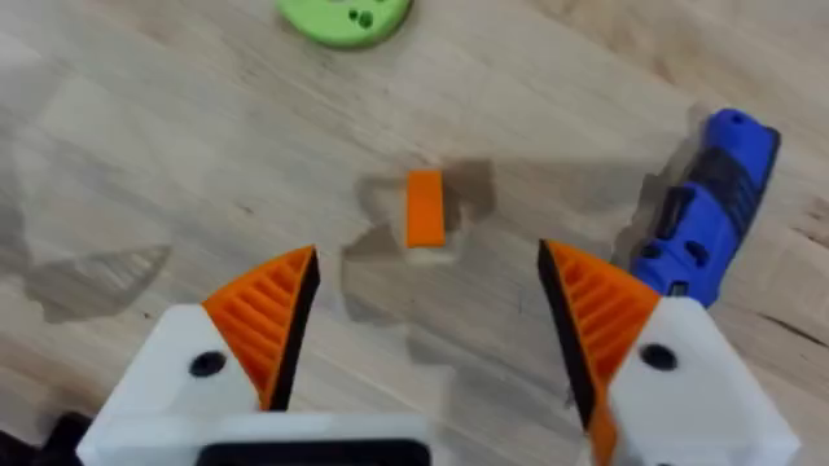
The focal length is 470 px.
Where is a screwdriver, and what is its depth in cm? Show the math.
Location: (707, 212)
Opposite edges: (672, 186), (749, 228)
Size in pixels = sqrt((749 - 672)^2 + (228 - 186)^2) = 88 px
True size: about 5.2 cm
Depth = focal length * true size / size in pixels = 470 * 5.2 / 88 = 27.8 cm
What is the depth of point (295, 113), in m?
0.326
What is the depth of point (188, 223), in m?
0.334
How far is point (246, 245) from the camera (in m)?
0.334
